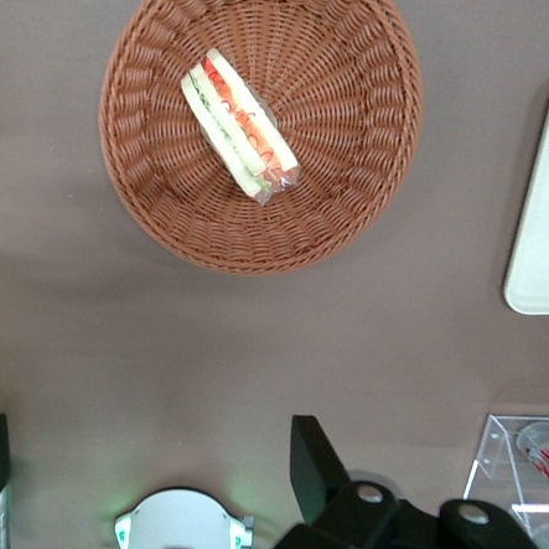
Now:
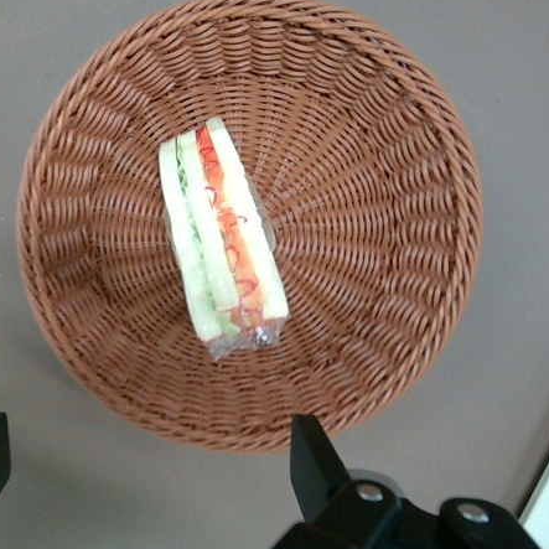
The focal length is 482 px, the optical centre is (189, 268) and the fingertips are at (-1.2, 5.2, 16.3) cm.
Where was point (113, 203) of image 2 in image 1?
[161, 133]
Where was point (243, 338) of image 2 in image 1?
[275, 187]
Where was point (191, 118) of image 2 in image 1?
[194, 54]
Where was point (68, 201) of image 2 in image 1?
[133, 142]
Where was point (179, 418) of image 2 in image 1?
[252, 259]
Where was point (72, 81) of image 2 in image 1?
[111, 59]
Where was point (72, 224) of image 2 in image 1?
[140, 157]
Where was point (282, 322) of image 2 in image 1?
[297, 170]
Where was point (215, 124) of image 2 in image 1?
[212, 54]
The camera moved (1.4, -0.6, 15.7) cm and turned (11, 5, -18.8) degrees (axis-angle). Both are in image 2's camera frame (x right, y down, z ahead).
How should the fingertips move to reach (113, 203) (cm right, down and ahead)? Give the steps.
Same point in image 1: (161, 133)
Lens distortion: small
Without the rotation = (161, 133) rotated by (-11, -5, 18.8) degrees = (150, 218)
Parallax in x = 150 − 113 = 37 px
Pixels from centre = 150 − 189 = -39 px
Depth = (focal length × move right − pixels from centre × move ahead) / parallax = (482 × 1.4 − (-39) × 15.7) / 37 = (674.8 − (-612.3)) / 37 = 1287.1 / 37 = 34.8 cm
Right of the camera = (x − centre x) × depth / focal length = (113 − 189) × 34.8 / 482 = -5.5 cm
Down from the camera = (y − centre y) × depth / focal length = (203 − 268) × 34.8 / 482 = -4.7 cm
Offset = (right, down, depth) − fingertips = (-5.5, -4.7, 34.8) − (-1.2, 5.2, 16.3) = (-4.3, -9.9, 18.5) cm
Between the fingers? no
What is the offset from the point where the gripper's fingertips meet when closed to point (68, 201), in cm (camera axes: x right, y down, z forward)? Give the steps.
Same point in image 1: (133, 142)
Lens distortion: small
Without the rotation = (133, 142) rotated by (-11, -5, 18.8) degrees = (121, 217)
Parallax in x = 121 − 68 = 53 px
Pixels from centre = 121 − 189 = -68 px
Depth = (focal length × move right − pixels from centre × move ahead) / parallax = (482 × 1.4 − (-68) × 15.7) / 53 = (674.8 − (-1067.6)) / 53 = 1742.4 / 53 = 32.9 cm
Right of the camera = (x − centre x) × depth / focal length = (68 − 189) × 32.9 / 482 = -8.3 cm
Down from the camera = (y − centre y) × depth / focal length = (201 − 268) × 32.9 / 482 = -4.6 cm
Offset = (right, down, depth) − fingertips = (-8.3, -4.6, 32.9) − (-1.2, 5.2, 16.3) = (-7.1, -9.8, 16.6) cm
Between the fingers? no
